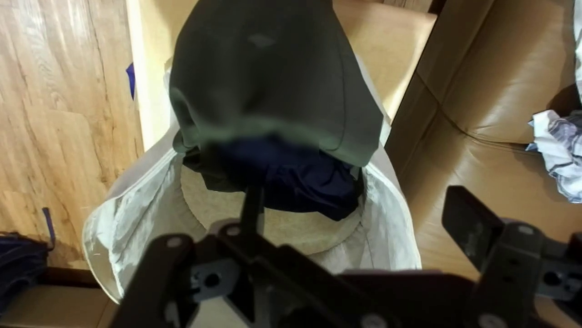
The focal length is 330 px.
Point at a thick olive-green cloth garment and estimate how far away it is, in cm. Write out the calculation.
Position in the image: (277, 82)
Edge pixels: (171, 70), (366, 85)
Size in pixels = sqrt((366 - 171)^2 + (85 - 70)^2) = 196 px
Real size: about 14.4 cm
Depth = focal length * real size / size in pixels = 330 * 14.4 / 196 = 24.2 cm
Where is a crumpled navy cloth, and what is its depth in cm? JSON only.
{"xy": [313, 186], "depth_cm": 59.4}
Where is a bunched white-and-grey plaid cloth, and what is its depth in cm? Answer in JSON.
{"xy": [565, 151], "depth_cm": 63.1}
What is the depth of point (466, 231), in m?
0.14
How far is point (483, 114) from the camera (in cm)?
68.9
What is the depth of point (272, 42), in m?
0.24
